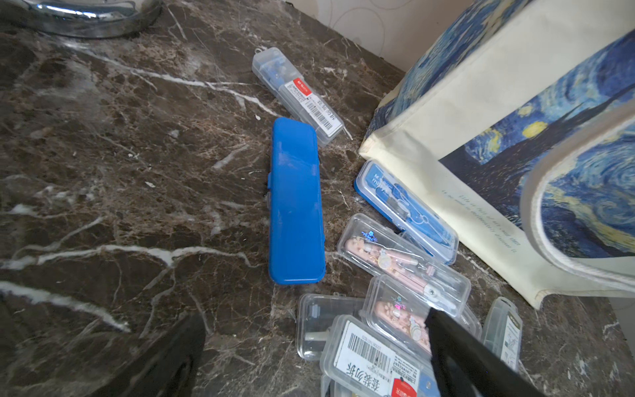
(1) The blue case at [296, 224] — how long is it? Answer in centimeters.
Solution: About 15.7 cm, I think.
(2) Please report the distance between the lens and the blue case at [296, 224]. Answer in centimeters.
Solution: Its depth is about 20.4 cm.
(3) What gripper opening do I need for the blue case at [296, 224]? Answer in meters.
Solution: It measures about 0.050 m.
